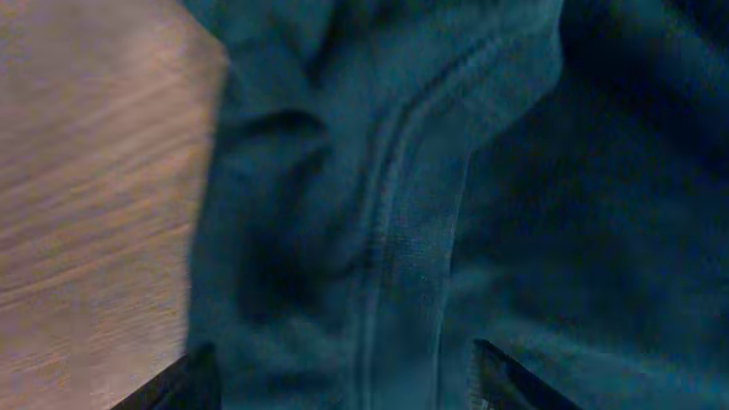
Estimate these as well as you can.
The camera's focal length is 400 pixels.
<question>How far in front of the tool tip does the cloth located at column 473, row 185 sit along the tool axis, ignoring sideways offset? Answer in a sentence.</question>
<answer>The along-axis distance from the fingertips to the cloth located at column 473, row 185 works out to 37mm.</answer>
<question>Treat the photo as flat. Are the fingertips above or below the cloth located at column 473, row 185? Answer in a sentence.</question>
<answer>The fingertips appear below the cloth located at column 473, row 185 in the photo.</answer>
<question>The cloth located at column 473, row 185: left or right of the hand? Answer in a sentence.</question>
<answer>To bring the tool in line with the cloth located at column 473, row 185, nudge it right.</answer>
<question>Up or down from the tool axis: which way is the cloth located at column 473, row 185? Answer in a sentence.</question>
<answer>In the tool frame, the vertical direction toward the cloth located at column 473, row 185 is up.</answer>
